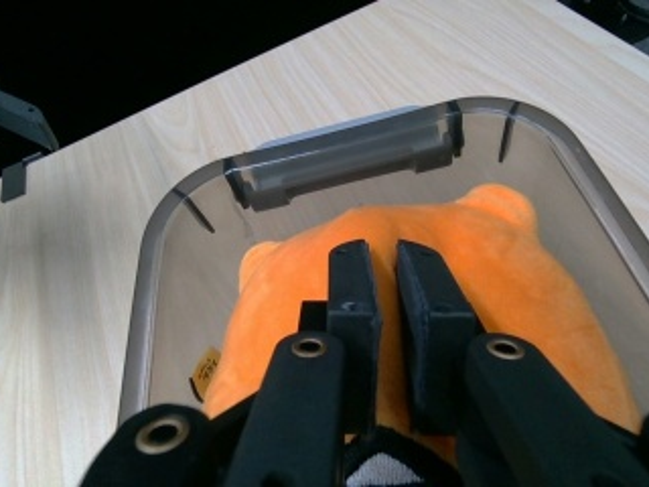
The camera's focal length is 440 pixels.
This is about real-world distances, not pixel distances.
Input: I'd like to know the distance between the point at 463,88 and the point at 469,445. Round it. Tell me briefly.
Output: ~14 in
Input: Of the point at 639,41 and the point at 463,88, which sits deeper in the scene? Tell me briefly.
Output: That's the point at 639,41.
Input: Is the point at 67,285 less than 20 in out from the lens?
Output: Yes.
